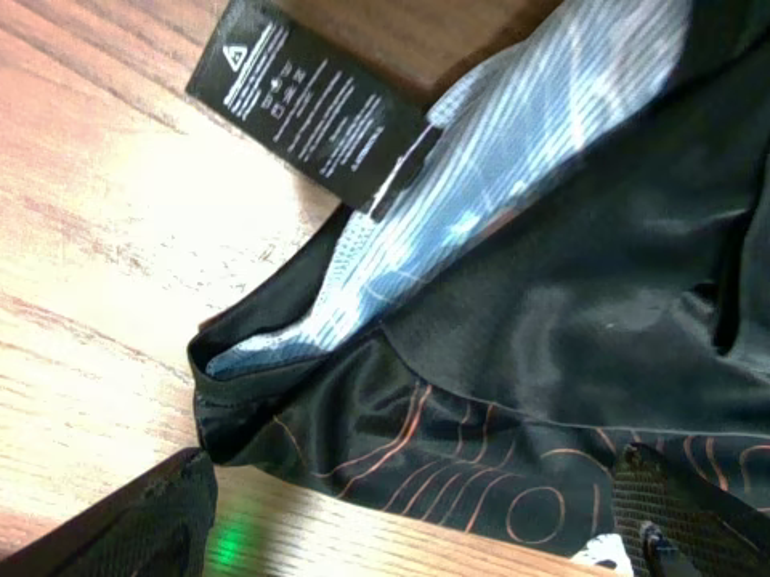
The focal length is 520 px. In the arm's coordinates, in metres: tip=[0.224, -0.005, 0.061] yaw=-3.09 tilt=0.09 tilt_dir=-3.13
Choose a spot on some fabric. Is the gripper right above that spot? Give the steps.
Fabric: at (679, 313)
Spot straight below the gripper: (391, 299)
Gap right in the image ≈ 0.094 m
Gap up in the image ≈ -0.009 m
Image right, in the arm's axes = (cos(yaw), sin(yaw)) = (cos(-3.09), sin(-3.09)) = (-0.999, -0.052)
Image up, in the arm's axes = (-sin(yaw), cos(yaw)) = (0.052, -0.999)
Move = gap right × image right + gap up × image up = 0.094 × (-0.999, -0.052) + (-0.009) × (0.052, -0.999) = (-0.094, 0.004) m
Target = tip + move = (0.224, -0.005) + (-0.094, 0.004) = (0.130, -0.001) m
Distance to move = √((-0.094)² + 0.004²) = 0.094 m
Lined up (within 0.02 m)? 0.094 ≥ 0.02, so no
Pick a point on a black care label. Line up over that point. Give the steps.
Black care label: at (276, 79)
Spot straight below the gripper: (391, 299)
Gap right in the image ≈ -0.029 m
Gap up in the image ≈ 0.062 m
Image right, in the arm's axes = (cos(yaw), sin(yaw)) = (cos(-3.09), sin(-3.09)) = (-0.999, -0.052)
Image up, in the arm's axes = (-sin(yaw), cos(yaw)) = (0.052, -0.999)
Move = gap right × image right + gap up × image up = -0.029 × (-0.999, -0.052) + 0.062 × (0.052, -0.999) = (0.032, -0.060) m
Target = tip + move = (0.224, -0.005) + (0.032, -0.060) = (0.256, -0.065) m
Distance to move = √(0.032² + (-0.060)²) = 0.068 m
Lined up already (within 0.02 m)? 0.068 ≥ 0.02, so no
